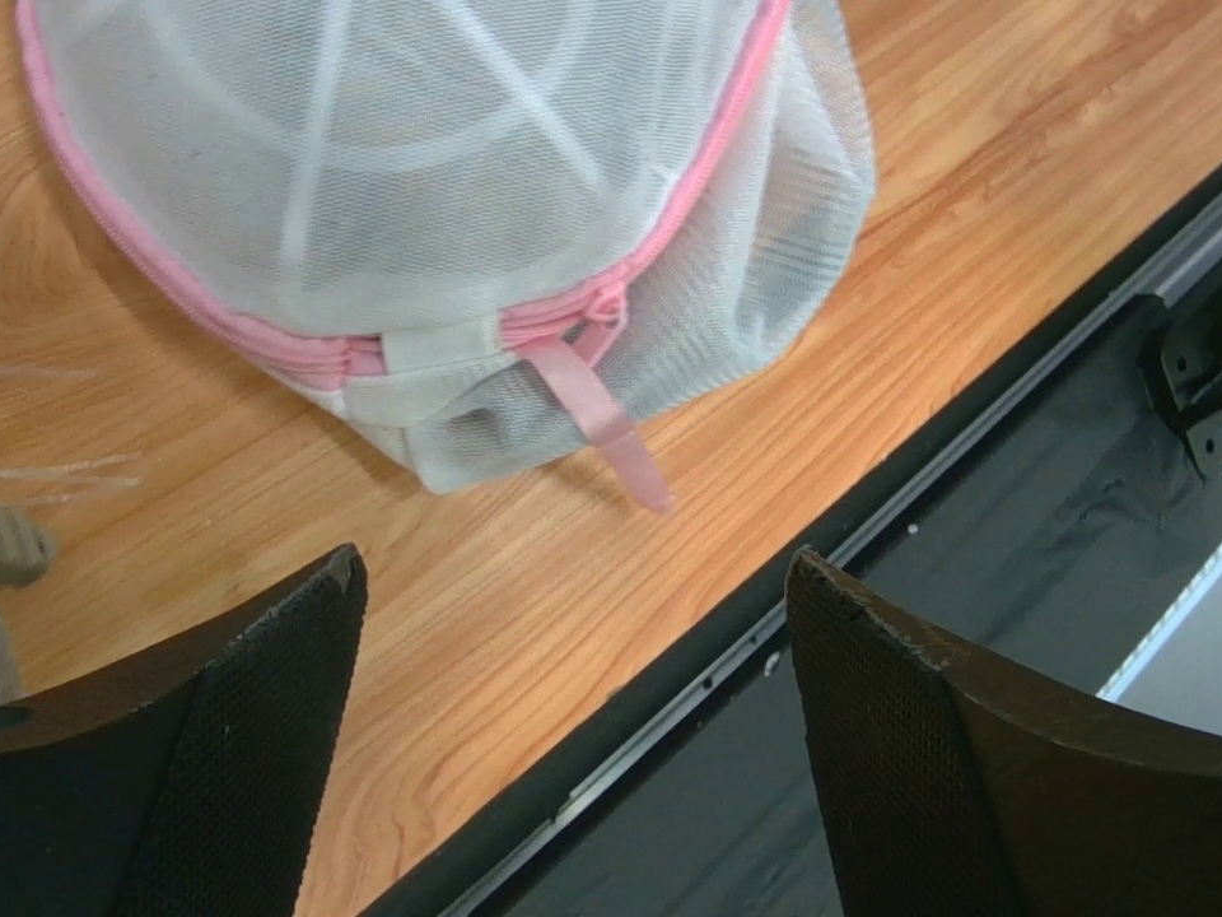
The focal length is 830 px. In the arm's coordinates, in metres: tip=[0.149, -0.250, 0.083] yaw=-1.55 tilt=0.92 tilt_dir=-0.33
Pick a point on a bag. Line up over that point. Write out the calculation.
Bag: pixel (439, 191)
Spot straight below the gripper: (454, 529)
Error right in the image ≈ -0.019 m
Error up in the image ≈ 0.071 m
Image right, in the arm's axes = (cos(yaw), sin(yaw)) = (cos(-1.55), sin(-1.55)) = (0.021, -1.000)
Image up, in the arm's axes = (-sin(yaw), cos(yaw)) = (1.000, 0.021)
Move = error right × image right + error up × image up = -0.019 × (0.021, -1.000) + 0.071 × (1.000, 0.021) = (0.071, 0.020) m
Goal = tip + move = (0.149, -0.250) + (0.071, 0.020) = (0.220, -0.230) m
Distance to move = √(0.071² + 0.020²) = 0.074 m
Lined up already (within 0.02 m)? 0.074 ≥ 0.02, so no
